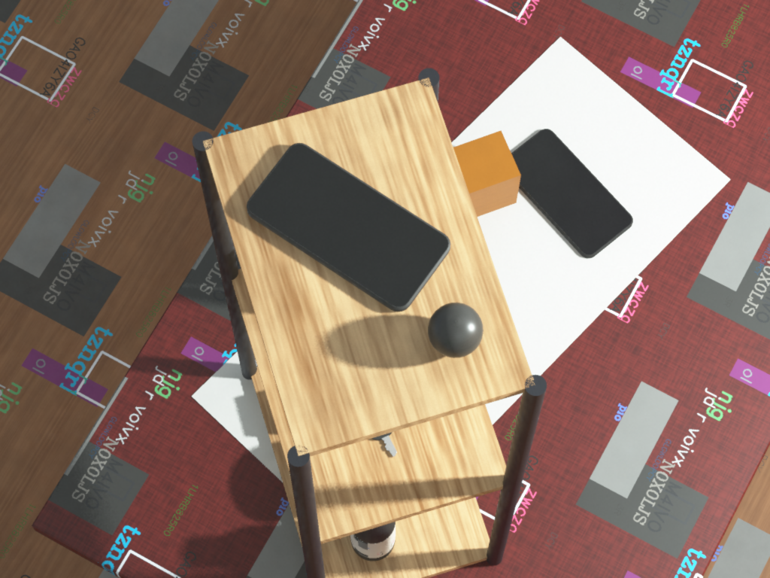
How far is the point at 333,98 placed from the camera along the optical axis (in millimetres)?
2369

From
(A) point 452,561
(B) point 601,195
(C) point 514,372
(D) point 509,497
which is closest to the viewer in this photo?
(C) point 514,372

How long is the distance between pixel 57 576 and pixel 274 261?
1.48 meters

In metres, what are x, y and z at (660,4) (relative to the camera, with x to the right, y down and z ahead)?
(0.321, -0.331, 2.410)

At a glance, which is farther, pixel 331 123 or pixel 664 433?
pixel 664 433

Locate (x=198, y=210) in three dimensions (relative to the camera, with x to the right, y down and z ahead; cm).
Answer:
(-28.7, -12.1, 318.1)

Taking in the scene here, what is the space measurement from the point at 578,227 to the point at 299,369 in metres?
0.77

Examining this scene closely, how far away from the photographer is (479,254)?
163.3 cm

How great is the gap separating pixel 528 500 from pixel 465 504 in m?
0.07

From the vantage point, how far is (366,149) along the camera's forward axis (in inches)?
65.49

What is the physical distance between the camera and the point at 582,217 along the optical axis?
231.0 cm

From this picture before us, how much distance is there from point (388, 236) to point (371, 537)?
1.758ft

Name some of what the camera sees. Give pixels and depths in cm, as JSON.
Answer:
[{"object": "phone", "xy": [349, 226], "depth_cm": 163.2}]

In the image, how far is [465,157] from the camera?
2255mm

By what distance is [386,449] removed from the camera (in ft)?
6.22

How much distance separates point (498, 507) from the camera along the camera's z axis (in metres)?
1.96

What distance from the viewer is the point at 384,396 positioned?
1594 mm
